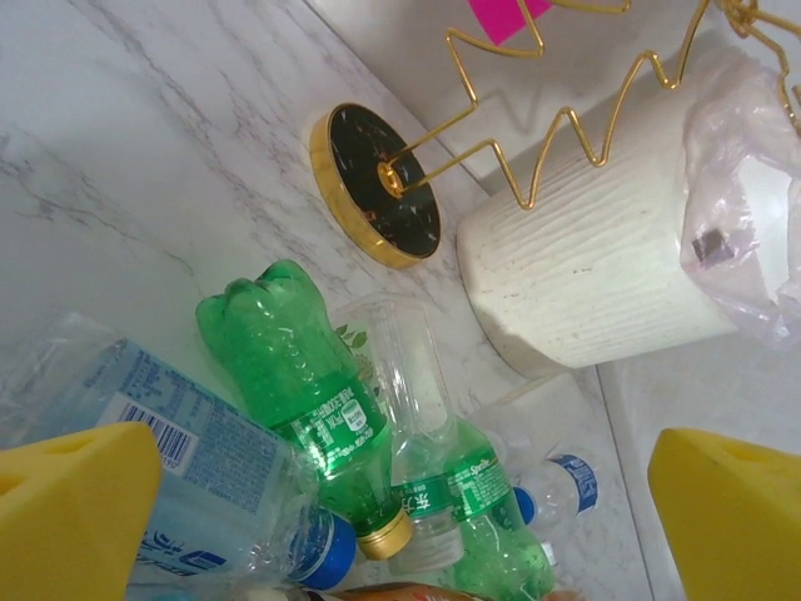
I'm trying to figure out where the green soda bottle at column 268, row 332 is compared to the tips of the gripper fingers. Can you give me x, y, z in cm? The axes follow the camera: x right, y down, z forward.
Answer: (-6.3, -1.4, 13.7)
